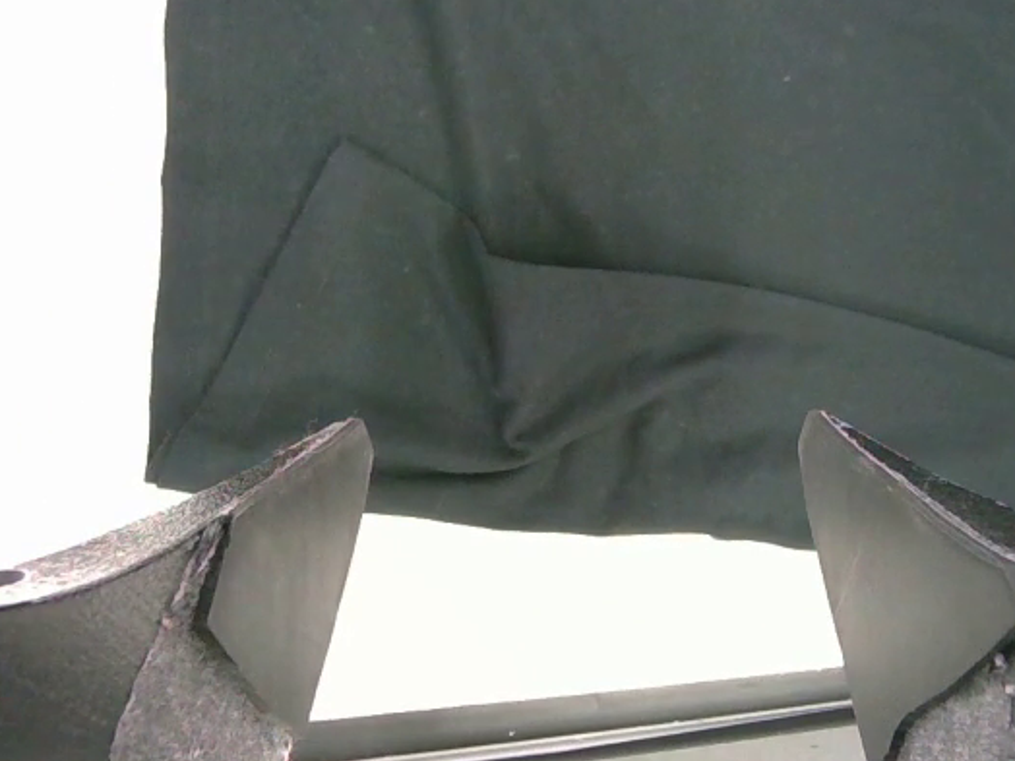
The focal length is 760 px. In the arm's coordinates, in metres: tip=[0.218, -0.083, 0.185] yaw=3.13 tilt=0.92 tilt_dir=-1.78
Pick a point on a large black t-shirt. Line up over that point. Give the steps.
Large black t-shirt: pixel (572, 181)
Spot straight below the gripper: (487, 396)
Offset right in the picture ≈ 0.037 m
Offset up in the picture ≈ 0.092 m
Picture right, in the arm's axes = (cos(yaw), sin(yaw)) = (cos(3.13), sin(3.13)) = (-1.000, 0.012)
Picture up, in the arm's axes = (-sin(yaw), cos(yaw)) = (-0.012, -1.000)
Move = offset right × picture right + offset up × picture up = 0.037 × (-1.000, 0.012) + 0.092 × (-0.012, -1.000) = (-0.038, -0.092) m
Target = tip + move = (0.218, -0.083) + (-0.038, -0.092) = (0.180, -0.175) m
Distance to move = √((-0.038)² + (-0.092)²) = 0.100 m
Lined up before the move (within 0.02 m)? 0.100 ≥ 0.02, so no
